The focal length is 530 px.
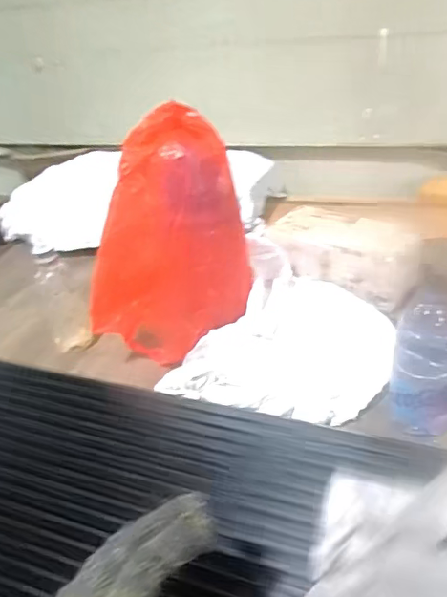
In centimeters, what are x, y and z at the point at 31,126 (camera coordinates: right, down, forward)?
(-64.1, -57.3, 182.1)

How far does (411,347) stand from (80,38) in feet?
5.35

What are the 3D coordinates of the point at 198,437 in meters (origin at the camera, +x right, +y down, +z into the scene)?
(-0.029, 0.158, 0.602)

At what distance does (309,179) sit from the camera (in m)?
1.20

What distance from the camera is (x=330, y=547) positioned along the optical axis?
37.4cm

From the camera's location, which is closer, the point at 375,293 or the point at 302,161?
the point at 375,293

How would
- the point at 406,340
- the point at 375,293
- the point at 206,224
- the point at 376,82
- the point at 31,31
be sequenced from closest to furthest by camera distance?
the point at 406,340 → the point at 206,224 → the point at 375,293 → the point at 376,82 → the point at 31,31

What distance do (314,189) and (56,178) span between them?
0.59 m

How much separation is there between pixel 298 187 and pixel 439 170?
1.015 feet

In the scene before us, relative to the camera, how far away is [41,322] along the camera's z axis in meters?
0.91

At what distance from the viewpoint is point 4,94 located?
67.59 inches

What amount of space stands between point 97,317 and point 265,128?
0.70 m

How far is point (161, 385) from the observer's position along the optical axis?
2.169 feet

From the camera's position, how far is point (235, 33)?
1.18m

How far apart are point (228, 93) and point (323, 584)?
107.5 cm

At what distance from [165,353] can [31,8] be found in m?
1.38

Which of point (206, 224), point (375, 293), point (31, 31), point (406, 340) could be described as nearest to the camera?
point (406, 340)

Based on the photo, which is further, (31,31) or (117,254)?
(31,31)

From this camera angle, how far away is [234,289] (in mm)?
679

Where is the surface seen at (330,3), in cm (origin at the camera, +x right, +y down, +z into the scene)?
(22.6, -61.8, 112.1)

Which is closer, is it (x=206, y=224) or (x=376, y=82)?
(x=206, y=224)

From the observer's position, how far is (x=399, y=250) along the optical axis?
0.77 m

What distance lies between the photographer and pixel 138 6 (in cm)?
178.9
